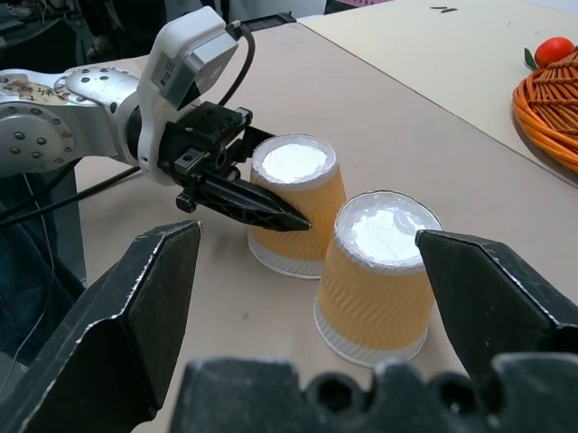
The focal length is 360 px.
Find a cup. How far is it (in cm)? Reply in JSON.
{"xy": [374, 302], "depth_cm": 17.8}
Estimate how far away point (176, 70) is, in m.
0.191
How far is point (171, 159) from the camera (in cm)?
22.6
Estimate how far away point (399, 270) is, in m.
0.163
